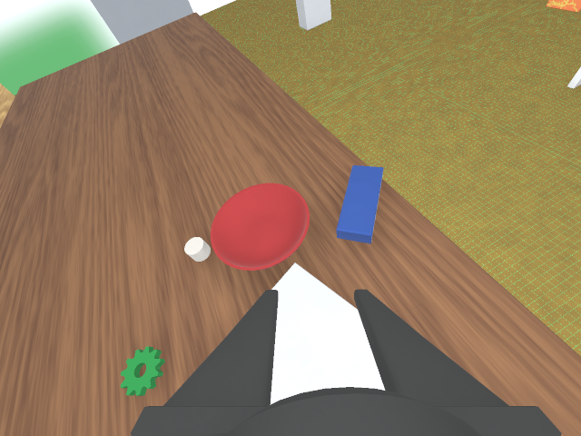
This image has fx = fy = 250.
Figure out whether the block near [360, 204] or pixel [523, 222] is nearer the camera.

the block near [360, 204]

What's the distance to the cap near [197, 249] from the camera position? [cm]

28.9 centimeters

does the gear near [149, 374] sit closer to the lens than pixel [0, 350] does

yes

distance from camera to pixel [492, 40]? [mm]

1713 millimeters

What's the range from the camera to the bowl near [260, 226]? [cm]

30.7 centimeters

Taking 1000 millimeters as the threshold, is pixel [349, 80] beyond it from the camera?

yes

